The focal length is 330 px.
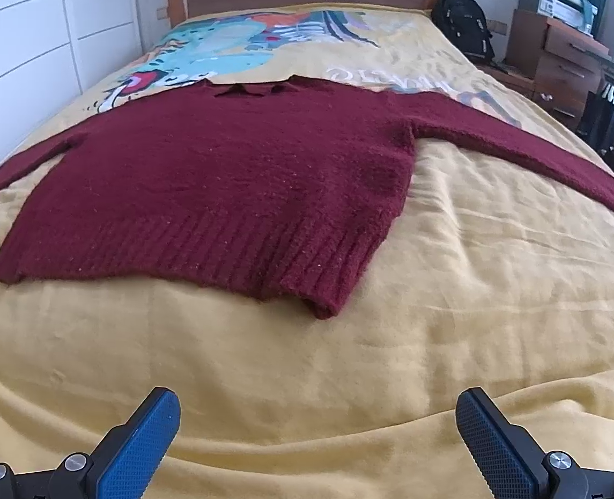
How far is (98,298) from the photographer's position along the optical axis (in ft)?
0.780

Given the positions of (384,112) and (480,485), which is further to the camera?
(384,112)

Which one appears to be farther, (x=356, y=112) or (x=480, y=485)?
(x=356, y=112)

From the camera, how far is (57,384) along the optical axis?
7.67 inches

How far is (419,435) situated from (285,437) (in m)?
0.083

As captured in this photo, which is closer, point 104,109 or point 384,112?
point 384,112

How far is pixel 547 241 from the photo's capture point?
0.271 m

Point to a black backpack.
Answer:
(467, 28)

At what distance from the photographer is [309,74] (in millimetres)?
634

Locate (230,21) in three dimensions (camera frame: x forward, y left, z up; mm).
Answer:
(1352, 386, 1160)

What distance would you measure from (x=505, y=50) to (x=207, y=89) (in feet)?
6.590

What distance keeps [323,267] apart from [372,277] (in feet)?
0.137

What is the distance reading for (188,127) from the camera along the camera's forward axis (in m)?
0.428

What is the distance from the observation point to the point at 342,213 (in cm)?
28.0

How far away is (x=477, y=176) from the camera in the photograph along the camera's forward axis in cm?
33.7

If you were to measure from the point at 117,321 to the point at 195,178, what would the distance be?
0.172 metres

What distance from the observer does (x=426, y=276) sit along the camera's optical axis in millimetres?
241

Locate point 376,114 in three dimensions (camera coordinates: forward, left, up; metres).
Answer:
(0.436, -0.095, 0.193)
